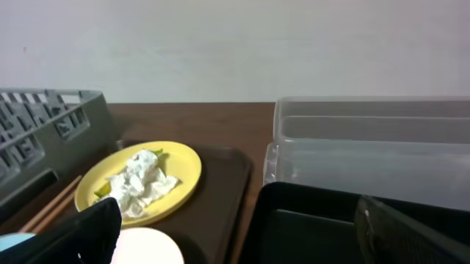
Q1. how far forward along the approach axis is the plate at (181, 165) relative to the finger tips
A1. 0.266 m

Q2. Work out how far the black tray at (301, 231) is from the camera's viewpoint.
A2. 0.282 m

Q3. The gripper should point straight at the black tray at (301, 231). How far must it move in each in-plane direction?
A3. right by 0.081 m; down by 0.155 m

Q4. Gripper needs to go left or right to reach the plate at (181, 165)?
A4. left

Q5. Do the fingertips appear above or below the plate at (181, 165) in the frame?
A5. below

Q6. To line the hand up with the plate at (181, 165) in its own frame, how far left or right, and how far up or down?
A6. left by 0.087 m; down by 0.146 m

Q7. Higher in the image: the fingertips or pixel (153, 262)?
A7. the fingertips

